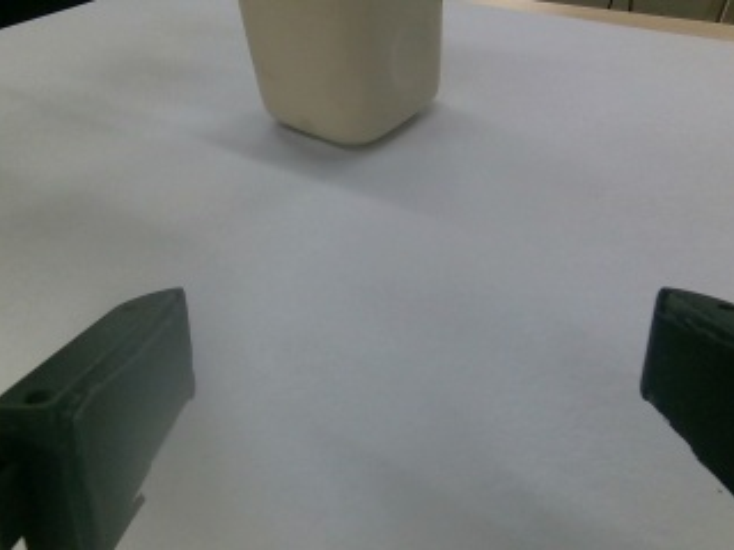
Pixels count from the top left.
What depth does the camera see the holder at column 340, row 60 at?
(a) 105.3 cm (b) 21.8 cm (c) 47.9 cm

b

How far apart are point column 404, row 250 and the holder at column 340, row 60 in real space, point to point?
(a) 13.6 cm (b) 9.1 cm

b

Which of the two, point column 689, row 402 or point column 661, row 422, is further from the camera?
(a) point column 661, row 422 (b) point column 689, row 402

a

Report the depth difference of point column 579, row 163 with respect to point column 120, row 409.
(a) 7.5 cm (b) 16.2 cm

b

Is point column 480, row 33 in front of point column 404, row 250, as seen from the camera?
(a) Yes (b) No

b

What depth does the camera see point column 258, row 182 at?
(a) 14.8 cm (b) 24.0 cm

b

